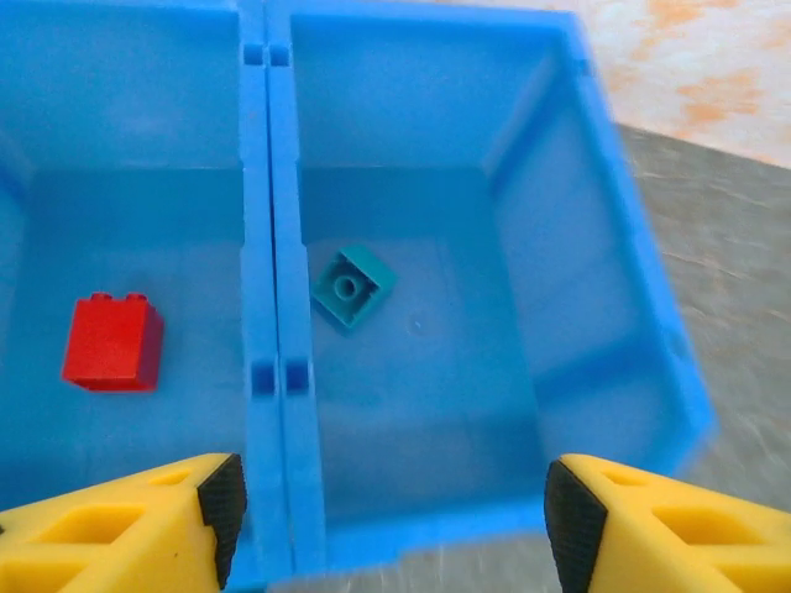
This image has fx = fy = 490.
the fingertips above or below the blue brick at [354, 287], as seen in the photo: below
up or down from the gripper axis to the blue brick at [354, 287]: down
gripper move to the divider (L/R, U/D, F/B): 45 mm to the left, 15 mm up and 90 mm forward
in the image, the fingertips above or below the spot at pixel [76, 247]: below
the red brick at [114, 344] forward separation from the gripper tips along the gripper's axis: 121 mm
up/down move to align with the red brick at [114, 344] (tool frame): 45 mm down
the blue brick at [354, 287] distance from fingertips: 184 mm
